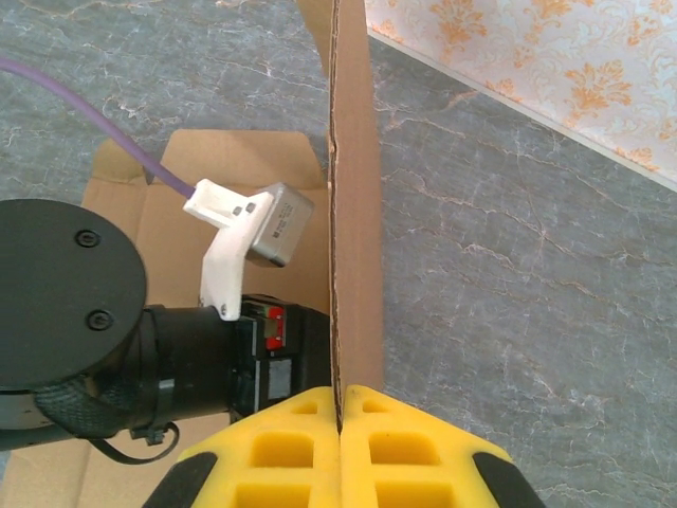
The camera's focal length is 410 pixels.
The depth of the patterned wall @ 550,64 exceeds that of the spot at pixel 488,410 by 3.0 inches.
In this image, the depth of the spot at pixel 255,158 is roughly 14.6 inches.
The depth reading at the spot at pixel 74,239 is 4.9 inches.
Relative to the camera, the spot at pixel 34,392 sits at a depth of 4.4 inches.
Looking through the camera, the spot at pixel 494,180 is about 14.5 inches away.
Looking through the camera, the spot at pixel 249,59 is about 16.5 inches away.
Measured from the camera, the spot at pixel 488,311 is 12.8 inches away.
